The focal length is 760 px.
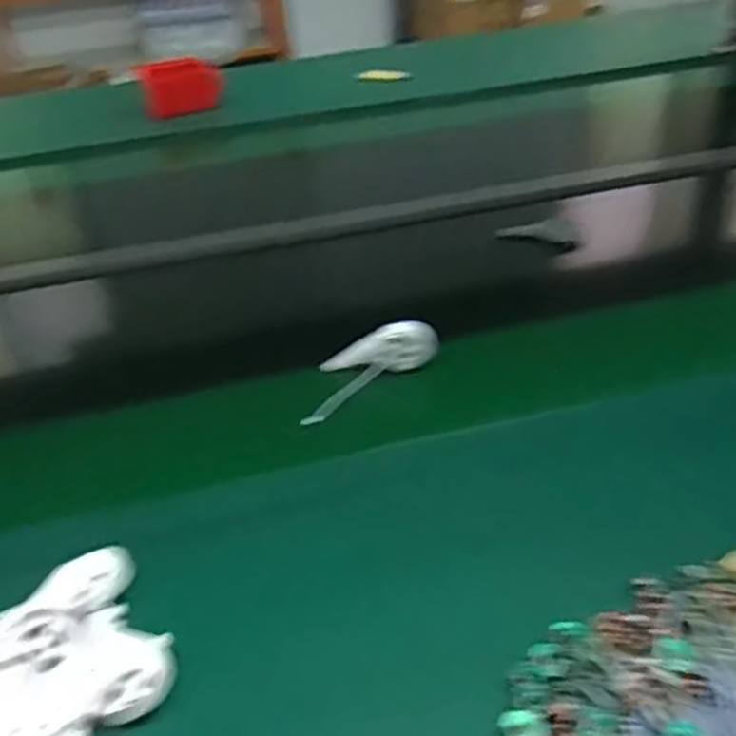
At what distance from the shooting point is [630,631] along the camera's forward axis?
422mm

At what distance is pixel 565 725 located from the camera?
40.1 centimetres

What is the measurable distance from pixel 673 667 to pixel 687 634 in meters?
0.021

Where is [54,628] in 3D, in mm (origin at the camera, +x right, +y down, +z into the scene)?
(-192, 159, 464)

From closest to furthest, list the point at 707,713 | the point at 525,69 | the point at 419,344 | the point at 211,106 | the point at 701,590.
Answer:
1. the point at 707,713
2. the point at 701,590
3. the point at 419,344
4. the point at 211,106
5. the point at 525,69

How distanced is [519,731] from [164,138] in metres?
1.290

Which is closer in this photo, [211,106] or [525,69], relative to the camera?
[211,106]

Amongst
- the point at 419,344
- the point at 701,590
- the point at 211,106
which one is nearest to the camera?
the point at 701,590

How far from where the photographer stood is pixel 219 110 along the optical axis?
1.408 m

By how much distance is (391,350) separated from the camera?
67.3 centimetres

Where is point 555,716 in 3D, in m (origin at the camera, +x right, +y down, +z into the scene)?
(0.101, 0.187, 0.407)

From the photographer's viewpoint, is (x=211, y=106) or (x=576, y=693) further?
(x=211, y=106)

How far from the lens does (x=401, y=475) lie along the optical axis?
61.1 cm

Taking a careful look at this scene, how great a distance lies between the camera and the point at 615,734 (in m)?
0.388

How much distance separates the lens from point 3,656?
0.447 m

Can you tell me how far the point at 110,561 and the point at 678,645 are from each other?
361 millimetres

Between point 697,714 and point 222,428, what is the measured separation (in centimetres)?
48.0

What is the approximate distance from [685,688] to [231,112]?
1257 mm

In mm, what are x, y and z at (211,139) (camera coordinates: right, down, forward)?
(-294, -430, 1425)

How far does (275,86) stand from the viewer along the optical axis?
4.636ft

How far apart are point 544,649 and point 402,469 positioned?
0.679ft

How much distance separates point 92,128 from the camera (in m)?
1.566

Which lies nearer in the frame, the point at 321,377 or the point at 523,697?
the point at 523,697
